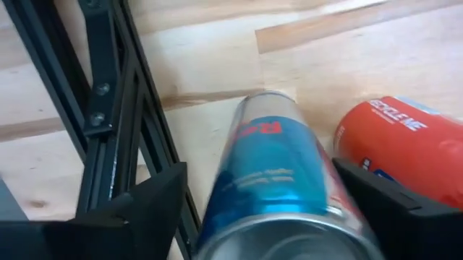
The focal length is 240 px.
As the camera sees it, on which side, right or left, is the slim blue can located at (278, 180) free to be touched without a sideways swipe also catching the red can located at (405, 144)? left
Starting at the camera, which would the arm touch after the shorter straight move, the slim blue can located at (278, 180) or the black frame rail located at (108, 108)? the slim blue can
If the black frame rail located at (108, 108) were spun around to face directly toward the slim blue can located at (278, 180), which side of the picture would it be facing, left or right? right
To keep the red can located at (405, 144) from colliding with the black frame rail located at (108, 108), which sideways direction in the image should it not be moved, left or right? left
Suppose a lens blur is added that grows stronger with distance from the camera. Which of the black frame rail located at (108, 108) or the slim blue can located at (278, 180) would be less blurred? the slim blue can
